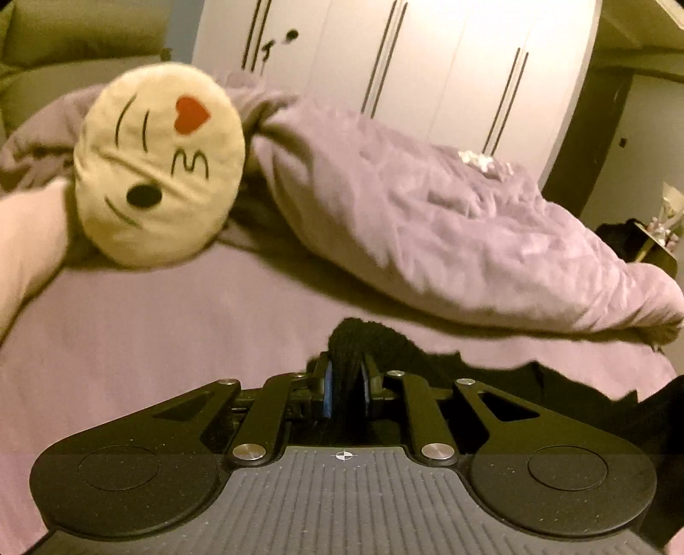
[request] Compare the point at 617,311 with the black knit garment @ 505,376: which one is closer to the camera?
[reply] The black knit garment @ 505,376 is closer.
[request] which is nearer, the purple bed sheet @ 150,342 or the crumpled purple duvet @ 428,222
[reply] Closer: the purple bed sheet
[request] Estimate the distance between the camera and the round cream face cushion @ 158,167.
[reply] Depth: 35.0 cm.
